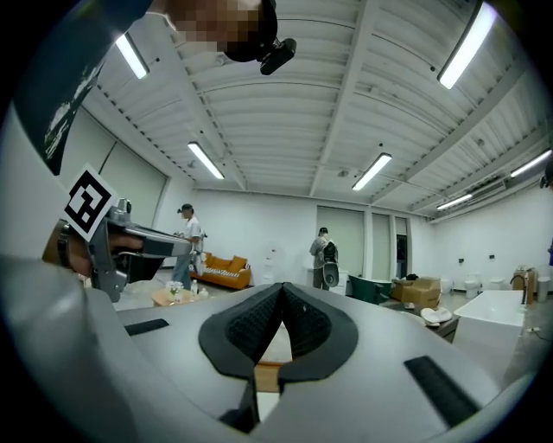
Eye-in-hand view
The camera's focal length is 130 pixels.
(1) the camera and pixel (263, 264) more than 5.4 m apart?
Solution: no
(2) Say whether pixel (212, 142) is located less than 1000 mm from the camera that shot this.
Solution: no
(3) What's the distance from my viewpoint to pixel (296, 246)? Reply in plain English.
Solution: The depth of pixel (296, 246) is 331.9 cm.
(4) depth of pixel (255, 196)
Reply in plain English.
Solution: Seen from the camera, pixel (255, 196) lies at a depth of 368.4 cm.
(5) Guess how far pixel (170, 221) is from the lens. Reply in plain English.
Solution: Pixel (170, 221) sits 298.8 cm from the camera.
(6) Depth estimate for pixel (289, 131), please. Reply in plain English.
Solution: Pixel (289, 131) is at a depth of 177.8 cm.
